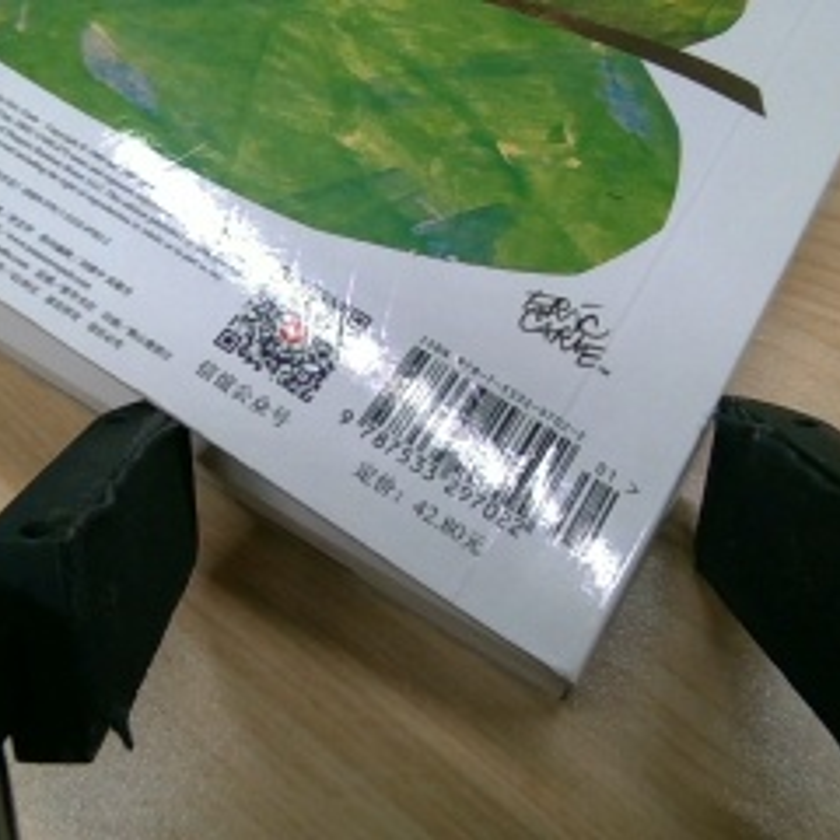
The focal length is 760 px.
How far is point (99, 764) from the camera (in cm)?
9.8
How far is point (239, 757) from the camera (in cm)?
9.7
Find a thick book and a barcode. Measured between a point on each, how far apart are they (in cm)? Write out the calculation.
Thick book: at (397, 229), depth ~ 10.4 cm
Barcode: at (502, 453), depth ~ 8.8 cm
Offset in the image plane ~ 3.2 cm
Depth offset = 10.4 - 8.8 = 1.6 cm
Straight-line distance = sqrt(offset in the image plane**2 + depth offset**2) = sqrt(3.2**2 + 1.6**2) = 3.6 cm
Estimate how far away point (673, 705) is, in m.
0.096
